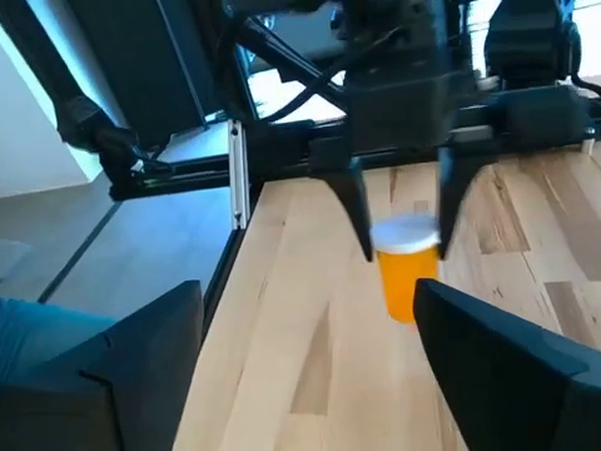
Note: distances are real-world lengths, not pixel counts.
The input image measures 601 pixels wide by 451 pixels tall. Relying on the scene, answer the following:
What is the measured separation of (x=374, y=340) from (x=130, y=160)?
0.49 m

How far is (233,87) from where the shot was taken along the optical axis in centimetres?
51.9

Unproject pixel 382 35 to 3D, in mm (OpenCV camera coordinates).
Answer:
(42, -99, 215)

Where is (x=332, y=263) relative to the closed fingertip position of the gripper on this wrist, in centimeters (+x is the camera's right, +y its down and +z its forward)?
(3.0, 2.3, 33.5)

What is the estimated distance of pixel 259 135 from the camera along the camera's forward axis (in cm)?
56.4

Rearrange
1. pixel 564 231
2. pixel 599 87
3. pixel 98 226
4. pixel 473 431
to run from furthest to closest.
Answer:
pixel 98 226 > pixel 599 87 > pixel 564 231 > pixel 473 431

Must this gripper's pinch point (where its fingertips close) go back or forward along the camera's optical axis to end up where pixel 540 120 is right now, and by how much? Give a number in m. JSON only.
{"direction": "forward", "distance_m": 0.118}

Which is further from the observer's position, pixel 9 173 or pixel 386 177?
pixel 9 173

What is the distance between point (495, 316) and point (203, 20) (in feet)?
1.61

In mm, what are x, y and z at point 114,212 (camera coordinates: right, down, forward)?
(-1061, -76, 2243)

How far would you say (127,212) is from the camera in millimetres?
2207

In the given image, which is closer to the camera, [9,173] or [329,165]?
[329,165]

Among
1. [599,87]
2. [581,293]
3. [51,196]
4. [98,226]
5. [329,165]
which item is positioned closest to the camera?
[329,165]

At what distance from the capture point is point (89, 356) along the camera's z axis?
2.50 inches

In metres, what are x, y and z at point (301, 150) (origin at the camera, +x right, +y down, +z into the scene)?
(0.000, -0.110, 0.599)

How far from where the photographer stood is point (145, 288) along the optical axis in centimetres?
166.3

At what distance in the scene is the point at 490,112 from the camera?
24.0 centimetres

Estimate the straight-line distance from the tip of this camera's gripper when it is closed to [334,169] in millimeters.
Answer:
135

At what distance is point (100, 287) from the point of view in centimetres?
174.3

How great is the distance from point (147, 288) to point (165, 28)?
1.59 meters

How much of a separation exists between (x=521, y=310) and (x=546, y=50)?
0.30 meters

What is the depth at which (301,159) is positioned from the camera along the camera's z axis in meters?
0.60

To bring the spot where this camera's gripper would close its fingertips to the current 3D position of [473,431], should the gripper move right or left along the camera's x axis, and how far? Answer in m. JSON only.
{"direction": "right", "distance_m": 0.031}

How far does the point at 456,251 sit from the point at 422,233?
0.18 m

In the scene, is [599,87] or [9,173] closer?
[599,87]

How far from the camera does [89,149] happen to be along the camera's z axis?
0.60 meters

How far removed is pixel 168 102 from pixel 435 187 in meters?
2.50
